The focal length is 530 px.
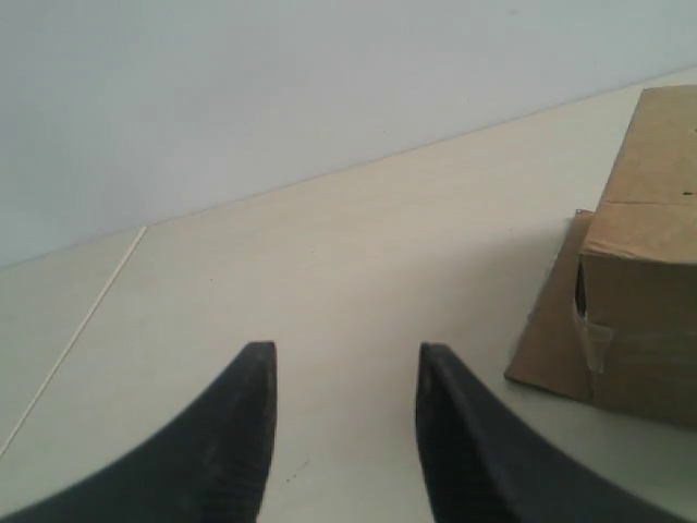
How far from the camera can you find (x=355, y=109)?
0.649 meters

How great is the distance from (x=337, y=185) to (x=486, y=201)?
0.670 feet

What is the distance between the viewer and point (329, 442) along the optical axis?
0.346 m

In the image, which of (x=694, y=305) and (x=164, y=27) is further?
(x=164, y=27)

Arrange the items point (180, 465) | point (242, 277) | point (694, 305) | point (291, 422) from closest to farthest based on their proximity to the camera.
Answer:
1. point (180, 465)
2. point (694, 305)
3. point (291, 422)
4. point (242, 277)

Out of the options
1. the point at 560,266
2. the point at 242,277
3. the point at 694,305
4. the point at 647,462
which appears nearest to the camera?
the point at 694,305

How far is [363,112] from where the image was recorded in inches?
25.66

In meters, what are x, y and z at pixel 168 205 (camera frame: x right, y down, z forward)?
(-0.239, -0.043, 0.722)

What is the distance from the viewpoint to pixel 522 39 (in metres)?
0.608

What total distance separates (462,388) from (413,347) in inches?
11.92

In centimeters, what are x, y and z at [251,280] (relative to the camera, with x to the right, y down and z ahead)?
(-9.7, 4.4, 54.4)

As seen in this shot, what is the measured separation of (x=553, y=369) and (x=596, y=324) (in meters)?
0.072

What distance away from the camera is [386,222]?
55.0 centimetres

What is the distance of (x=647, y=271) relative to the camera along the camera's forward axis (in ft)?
0.793

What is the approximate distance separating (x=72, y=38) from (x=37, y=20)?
37 mm

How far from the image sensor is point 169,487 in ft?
0.211

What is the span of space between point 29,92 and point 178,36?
192 millimetres

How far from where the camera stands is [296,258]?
549mm

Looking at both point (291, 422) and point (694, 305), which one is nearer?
point (694, 305)

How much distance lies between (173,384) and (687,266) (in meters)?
0.376

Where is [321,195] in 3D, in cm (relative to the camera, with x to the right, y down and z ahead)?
(-3.0, -5.1, 65.2)

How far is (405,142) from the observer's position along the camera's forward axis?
0.675 metres

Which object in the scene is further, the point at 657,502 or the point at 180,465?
the point at 657,502
